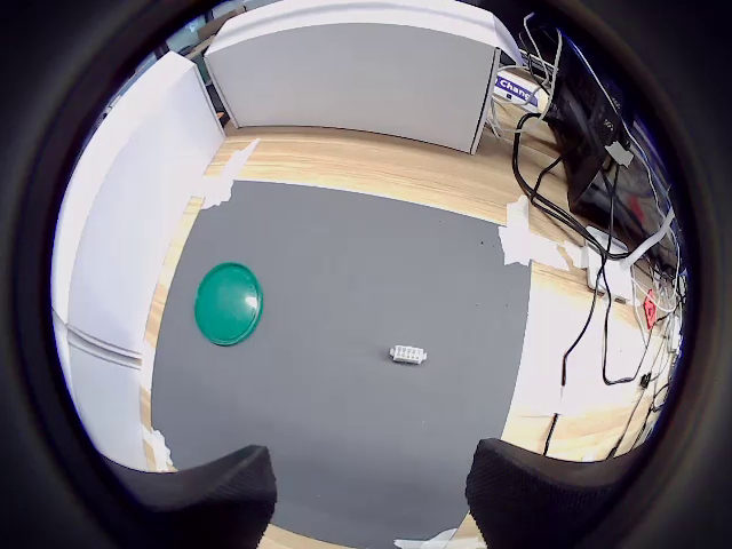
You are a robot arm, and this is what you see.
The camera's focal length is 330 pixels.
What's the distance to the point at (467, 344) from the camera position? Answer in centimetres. About 28.1 cm.
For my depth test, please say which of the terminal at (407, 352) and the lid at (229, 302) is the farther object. The lid.
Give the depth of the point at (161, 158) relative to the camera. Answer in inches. About 10.3 in.
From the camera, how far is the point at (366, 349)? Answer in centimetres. About 28.6 cm.
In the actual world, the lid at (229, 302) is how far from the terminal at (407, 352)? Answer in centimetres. About 18.3 cm.
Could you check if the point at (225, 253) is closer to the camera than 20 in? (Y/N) Y.
